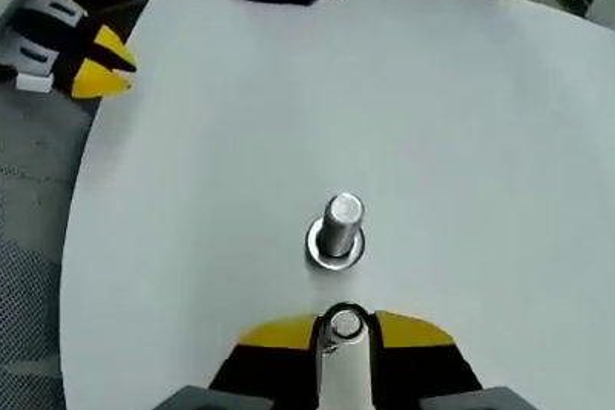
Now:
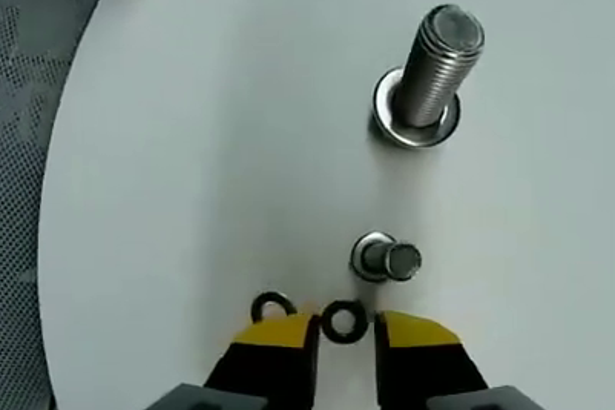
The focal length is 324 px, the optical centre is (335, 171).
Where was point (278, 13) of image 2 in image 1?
[233, 172]
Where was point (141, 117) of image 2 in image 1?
[140, 253]
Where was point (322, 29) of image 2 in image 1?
[267, 185]
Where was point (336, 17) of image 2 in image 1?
[276, 174]
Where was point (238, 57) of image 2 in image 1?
[208, 209]
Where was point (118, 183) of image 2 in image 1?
[127, 302]
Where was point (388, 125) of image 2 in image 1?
[317, 257]
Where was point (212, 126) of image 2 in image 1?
[195, 262]
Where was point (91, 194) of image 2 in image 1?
[104, 309]
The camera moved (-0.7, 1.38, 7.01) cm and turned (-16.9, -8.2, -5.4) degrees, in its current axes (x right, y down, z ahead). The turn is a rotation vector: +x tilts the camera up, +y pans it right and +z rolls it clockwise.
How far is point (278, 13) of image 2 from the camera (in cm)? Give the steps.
In image 1: (233, 172)
Lens distortion: too large to triangulate
Depth ≈ 16.5 cm
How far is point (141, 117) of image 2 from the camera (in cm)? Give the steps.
In image 1: (140, 253)
Lens distortion: too large to triangulate
Depth ≈ 15.2 cm
